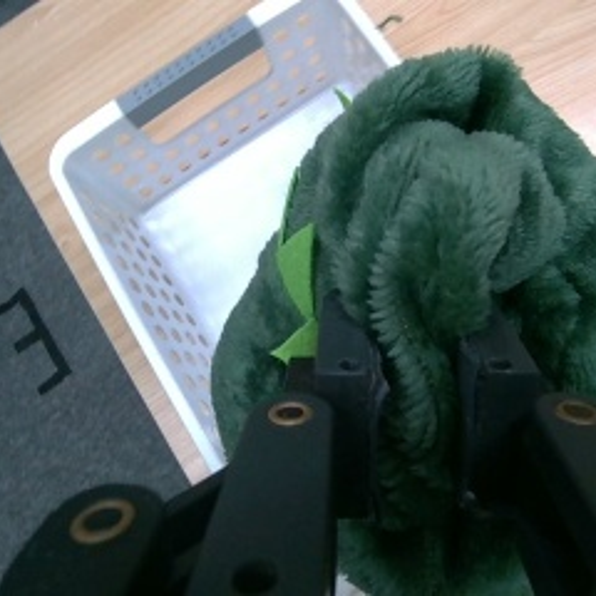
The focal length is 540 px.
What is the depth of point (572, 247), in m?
0.104
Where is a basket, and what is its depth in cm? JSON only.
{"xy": [175, 202], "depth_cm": 33.2}
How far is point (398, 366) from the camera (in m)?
0.085
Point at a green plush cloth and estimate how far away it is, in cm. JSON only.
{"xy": [465, 207], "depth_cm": 7.9}
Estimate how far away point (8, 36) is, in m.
0.376
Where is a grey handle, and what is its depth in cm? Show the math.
Pixel: (237, 43)
Edge pixels: (127, 113), (254, 29)
Size in the image = √((254 - 127)² + (113 - 29)²) = 152 px
Physical size ≈ 7.6 cm
Distance from the camera = focal length · physical size / size in the image = 540 · 7.6 / 152 = 27.0 cm
